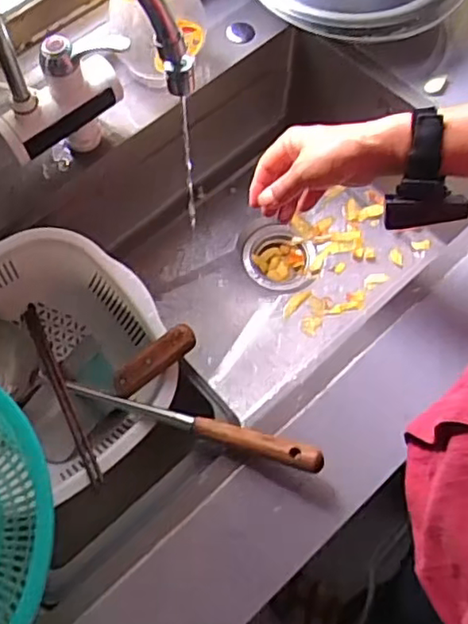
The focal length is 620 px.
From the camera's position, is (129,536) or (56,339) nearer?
(129,536)

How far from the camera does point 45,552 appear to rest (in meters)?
0.524

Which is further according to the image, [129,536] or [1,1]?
[1,1]

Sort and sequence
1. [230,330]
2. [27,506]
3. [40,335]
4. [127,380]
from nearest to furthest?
[27,506], [127,380], [40,335], [230,330]

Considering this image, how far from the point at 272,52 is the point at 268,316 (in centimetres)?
35.9

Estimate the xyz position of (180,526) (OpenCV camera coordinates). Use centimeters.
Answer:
(-5.0, 19.4, 58.5)

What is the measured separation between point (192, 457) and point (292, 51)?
554 millimetres

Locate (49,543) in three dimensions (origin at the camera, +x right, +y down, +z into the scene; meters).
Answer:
(-0.156, 0.193, 0.529)

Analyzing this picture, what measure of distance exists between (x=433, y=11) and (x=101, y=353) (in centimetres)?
56.9

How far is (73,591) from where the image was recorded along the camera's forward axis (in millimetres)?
577

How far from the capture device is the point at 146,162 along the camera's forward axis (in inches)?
29.73

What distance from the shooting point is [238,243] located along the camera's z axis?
893 mm

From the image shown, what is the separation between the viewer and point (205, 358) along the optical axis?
0.830 metres

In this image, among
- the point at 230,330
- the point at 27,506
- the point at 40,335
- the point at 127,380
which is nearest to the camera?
the point at 27,506

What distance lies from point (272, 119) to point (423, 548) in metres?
0.652

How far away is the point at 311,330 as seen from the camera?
2.765 feet

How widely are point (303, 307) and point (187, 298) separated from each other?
15.8cm

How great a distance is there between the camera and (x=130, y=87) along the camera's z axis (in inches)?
30.21

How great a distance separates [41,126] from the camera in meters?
0.635

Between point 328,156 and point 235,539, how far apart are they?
0.356 m

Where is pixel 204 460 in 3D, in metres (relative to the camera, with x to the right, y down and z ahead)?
(-0.030, 0.141, 0.614)

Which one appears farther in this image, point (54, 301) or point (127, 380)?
point (54, 301)

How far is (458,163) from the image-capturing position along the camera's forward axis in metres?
0.546
